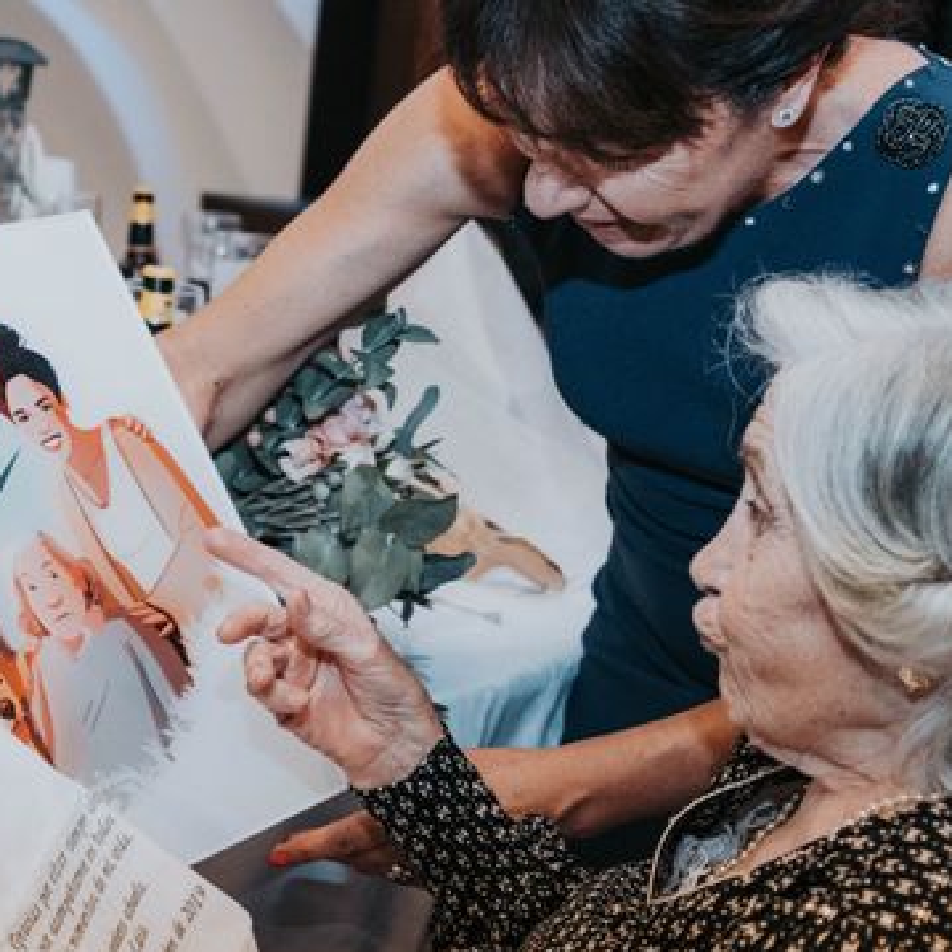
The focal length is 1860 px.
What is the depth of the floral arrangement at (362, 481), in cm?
162.1
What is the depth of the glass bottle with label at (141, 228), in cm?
275.8
